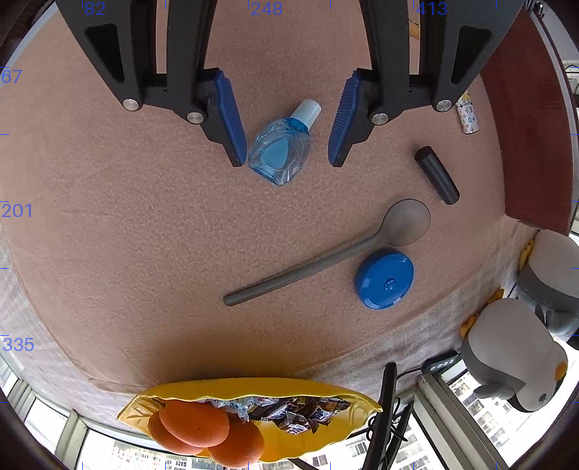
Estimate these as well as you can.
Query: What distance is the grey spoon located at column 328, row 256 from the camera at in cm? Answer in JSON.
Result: {"answer_cm": 15.4}
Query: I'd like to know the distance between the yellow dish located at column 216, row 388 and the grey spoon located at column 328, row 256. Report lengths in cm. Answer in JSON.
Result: {"answer_cm": 13.4}
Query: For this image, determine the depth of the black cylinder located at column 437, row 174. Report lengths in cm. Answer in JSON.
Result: {"answer_cm": 13.8}
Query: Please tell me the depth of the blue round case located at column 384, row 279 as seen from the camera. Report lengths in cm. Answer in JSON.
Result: {"answer_cm": 15.2}
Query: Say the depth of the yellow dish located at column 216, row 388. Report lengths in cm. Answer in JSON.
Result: {"answer_cm": 12.7}
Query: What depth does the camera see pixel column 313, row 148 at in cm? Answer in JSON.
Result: {"answer_cm": 13.7}
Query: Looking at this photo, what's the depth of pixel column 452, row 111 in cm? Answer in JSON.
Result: {"answer_cm": 14.1}
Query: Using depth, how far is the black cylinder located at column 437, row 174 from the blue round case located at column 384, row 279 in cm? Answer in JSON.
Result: {"answer_cm": 8.9}
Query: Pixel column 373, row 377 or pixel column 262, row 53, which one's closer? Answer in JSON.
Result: {"answer": "pixel column 262, row 53"}
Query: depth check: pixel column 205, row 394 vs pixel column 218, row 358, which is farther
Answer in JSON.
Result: {"answer": "pixel column 218, row 358"}
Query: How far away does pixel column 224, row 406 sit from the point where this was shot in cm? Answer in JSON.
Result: {"answer_cm": 15.3}
